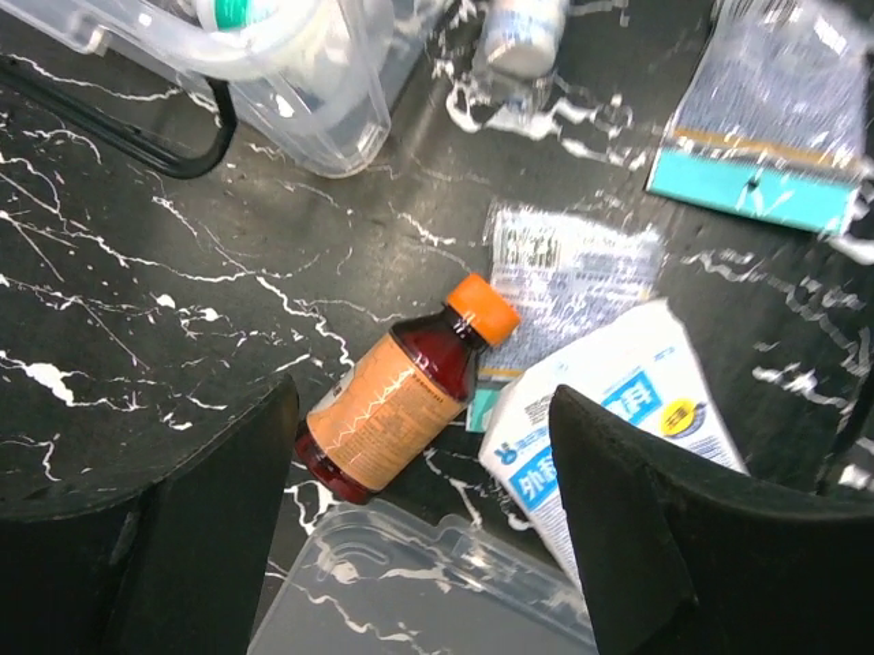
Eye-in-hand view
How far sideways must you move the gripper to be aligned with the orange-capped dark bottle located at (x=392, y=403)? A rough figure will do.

left by 1 centimetre

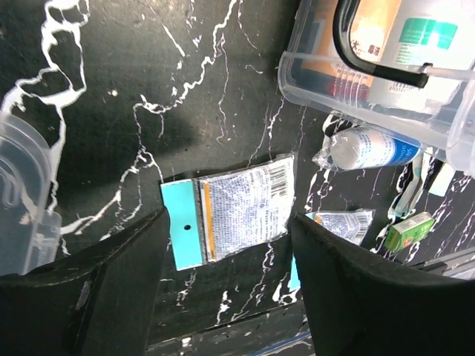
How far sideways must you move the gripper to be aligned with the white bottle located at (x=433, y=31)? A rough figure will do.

right by 12 centimetres

